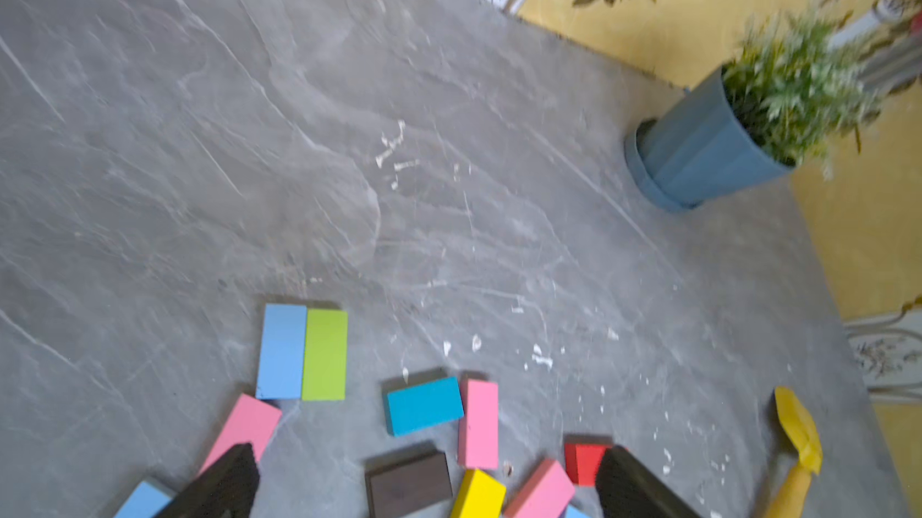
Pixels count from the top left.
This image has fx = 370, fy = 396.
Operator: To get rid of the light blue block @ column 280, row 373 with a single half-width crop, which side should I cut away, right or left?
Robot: left
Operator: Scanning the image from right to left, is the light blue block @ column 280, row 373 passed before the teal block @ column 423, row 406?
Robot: no
